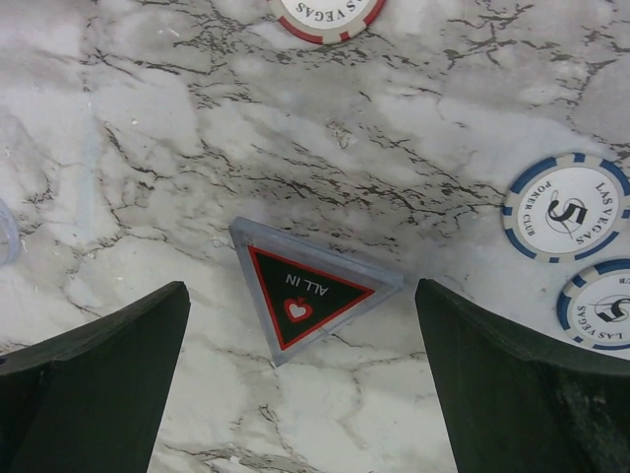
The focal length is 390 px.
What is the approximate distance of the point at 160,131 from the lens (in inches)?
5.81

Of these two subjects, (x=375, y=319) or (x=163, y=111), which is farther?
(x=375, y=319)

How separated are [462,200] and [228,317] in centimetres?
11.5

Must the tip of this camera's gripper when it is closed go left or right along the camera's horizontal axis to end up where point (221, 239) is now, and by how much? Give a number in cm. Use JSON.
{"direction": "left", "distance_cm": 3.5}

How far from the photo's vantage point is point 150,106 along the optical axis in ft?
0.473

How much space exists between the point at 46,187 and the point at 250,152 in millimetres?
97

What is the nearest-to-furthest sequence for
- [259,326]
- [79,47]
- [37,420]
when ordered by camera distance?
[37,420] < [79,47] < [259,326]

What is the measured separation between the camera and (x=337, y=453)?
0.211 m

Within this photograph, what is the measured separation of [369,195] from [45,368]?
10.9 cm

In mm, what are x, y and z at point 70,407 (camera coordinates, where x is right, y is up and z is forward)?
(-51, -35, 79)

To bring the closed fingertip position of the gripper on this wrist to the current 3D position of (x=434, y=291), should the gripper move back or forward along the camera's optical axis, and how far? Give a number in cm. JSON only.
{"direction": "back", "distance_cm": 2.0}

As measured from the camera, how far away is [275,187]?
14.9 cm

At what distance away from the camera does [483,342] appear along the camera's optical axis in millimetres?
91

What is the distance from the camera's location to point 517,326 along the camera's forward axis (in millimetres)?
95

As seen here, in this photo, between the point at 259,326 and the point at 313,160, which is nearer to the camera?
the point at 313,160

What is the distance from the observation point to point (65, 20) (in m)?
0.135

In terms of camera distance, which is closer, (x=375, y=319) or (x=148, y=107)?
(x=148, y=107)

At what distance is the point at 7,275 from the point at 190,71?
151 mm

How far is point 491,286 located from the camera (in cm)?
15.2

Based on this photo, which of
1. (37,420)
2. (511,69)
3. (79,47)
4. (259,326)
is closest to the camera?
(37,420)

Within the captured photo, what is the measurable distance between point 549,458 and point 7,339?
0.266 meters

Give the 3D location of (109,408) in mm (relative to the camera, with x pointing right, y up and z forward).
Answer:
(-51, -41, 93)

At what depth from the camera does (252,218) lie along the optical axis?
0.515 feet

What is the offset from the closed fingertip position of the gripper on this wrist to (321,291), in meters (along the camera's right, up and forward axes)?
(0.008, -0.002, 0.007)

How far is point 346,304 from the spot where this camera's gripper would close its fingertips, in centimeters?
2.0

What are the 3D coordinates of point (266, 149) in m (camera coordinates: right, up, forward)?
(-0.019, 0.033, 0.143)

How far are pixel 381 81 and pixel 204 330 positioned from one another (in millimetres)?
138
